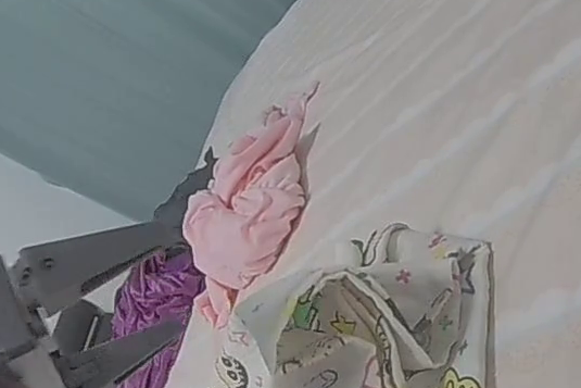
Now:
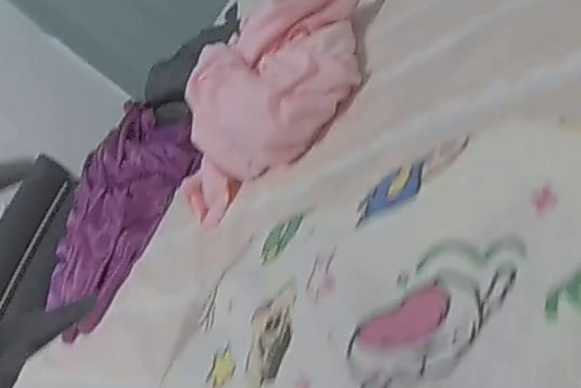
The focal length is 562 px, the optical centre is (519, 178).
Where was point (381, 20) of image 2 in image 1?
[316, 148]
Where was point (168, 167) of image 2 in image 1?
[183, 289]
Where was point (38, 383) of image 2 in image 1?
out of view
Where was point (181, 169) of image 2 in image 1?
[193, 288]
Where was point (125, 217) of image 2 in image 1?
[157, 334]
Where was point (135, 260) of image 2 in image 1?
[171, 364]
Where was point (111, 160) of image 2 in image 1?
[136, 292]
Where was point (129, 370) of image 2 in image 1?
out of view
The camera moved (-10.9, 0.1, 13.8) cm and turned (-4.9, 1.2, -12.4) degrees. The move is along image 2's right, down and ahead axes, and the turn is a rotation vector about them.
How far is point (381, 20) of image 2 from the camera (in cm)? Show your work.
Same point in image 1: (316, 148)
Lens distortion: too large to triangulate
Depth by eye ~ 48.3 cm
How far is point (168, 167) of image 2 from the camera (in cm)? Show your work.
Same point in image 1: (183, 289)
Lens distortion: too large to triangulate
Depth by eye ~ 58.4 cm
